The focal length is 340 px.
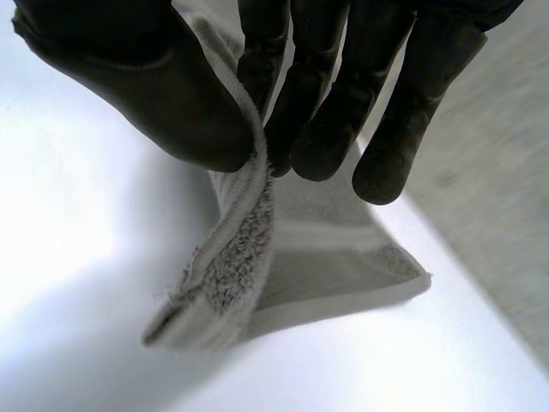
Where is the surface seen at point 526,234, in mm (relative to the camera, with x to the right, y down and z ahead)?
(390, 48, 512)

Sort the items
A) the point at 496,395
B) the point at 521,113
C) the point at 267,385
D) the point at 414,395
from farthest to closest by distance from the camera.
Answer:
the point at 521,113 → the point at 496,395 → the point at 414,395 → the point at 267,385

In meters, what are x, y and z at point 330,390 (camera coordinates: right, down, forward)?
(0.044, 0.140, 0.251)

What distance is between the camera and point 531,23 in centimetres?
47.9

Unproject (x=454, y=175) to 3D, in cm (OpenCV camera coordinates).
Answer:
(30.8, -4.7, 56.7)

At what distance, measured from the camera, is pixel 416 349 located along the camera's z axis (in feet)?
1.161

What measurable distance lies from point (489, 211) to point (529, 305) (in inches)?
6.15

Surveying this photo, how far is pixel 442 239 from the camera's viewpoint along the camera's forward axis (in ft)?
1.937

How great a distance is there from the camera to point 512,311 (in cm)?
53.6

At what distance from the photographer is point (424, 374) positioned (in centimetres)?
33.7

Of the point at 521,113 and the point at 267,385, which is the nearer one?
the point at 267,385

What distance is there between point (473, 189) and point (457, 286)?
0.161 metres

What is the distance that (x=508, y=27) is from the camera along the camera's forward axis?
495 mm

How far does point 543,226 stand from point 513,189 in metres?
0.067

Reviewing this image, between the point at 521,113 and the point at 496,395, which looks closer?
the point at 496,395

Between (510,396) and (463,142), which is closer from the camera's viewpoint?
(510,396)

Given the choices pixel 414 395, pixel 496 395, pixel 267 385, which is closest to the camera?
pixel 267 385

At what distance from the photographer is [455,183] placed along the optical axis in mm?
568

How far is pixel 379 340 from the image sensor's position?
0.324m

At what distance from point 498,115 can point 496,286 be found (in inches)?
10.75

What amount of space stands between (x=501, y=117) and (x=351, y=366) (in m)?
0.457

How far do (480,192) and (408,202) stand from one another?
11.4cm

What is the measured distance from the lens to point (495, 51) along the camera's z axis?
50.8cm
